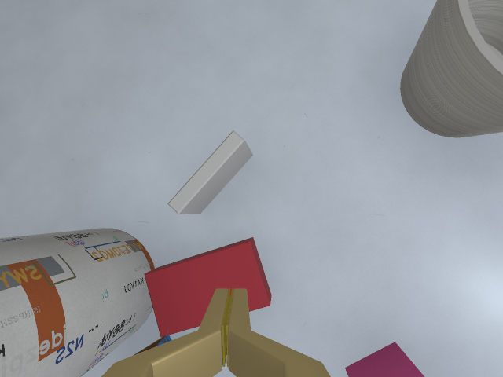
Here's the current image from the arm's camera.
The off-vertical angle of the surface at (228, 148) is 89°.
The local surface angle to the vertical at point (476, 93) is 10°.
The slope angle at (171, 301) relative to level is 0°.
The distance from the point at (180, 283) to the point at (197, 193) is 56 mm.
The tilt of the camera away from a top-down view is 8°.
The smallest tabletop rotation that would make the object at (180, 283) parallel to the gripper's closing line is 17°.
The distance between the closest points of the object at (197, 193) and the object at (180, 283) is 25 mm.
